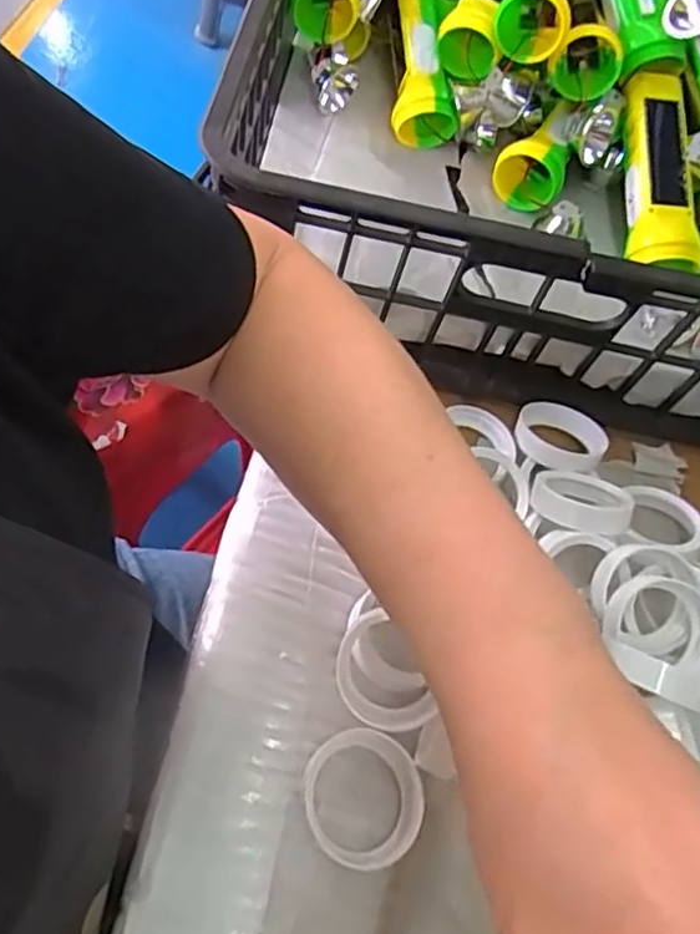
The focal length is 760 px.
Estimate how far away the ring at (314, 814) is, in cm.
33.2
